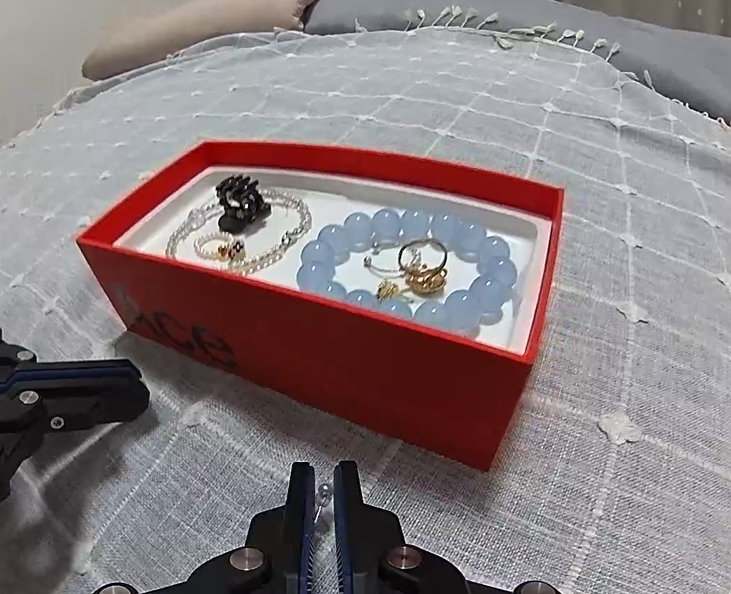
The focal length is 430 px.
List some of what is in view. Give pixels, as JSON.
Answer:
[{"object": "blue bead bracelet", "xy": [393, 263]}, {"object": "pearl bracelet", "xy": [281, 237]}, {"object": "small pearl earring", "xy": [323, 490]}]

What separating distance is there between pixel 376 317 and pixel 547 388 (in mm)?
86

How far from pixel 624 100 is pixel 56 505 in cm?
65.2

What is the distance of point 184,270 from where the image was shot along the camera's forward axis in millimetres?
129

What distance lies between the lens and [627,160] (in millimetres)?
301

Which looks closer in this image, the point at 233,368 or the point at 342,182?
the point at 233,368

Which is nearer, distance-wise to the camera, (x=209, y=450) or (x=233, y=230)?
(x=209, y=450)

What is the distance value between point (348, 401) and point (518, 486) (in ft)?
0.207

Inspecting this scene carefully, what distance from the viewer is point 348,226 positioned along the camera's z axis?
0.162 meters

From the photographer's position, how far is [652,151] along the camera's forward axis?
1.043 ft

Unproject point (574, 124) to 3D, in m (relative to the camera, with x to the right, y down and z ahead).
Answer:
(0.198, -0.169, 0.353)

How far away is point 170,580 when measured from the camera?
103mm

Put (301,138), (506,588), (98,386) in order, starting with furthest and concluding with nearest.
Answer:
(301,138) → (98,386) → (506,588)

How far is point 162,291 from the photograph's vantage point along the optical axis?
0.476 ft

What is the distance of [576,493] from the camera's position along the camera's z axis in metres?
0.117

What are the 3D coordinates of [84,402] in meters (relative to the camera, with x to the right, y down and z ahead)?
(-0.097, 0.033, 0.123)

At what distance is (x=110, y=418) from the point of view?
0.134 meters

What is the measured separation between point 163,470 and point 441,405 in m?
0.100
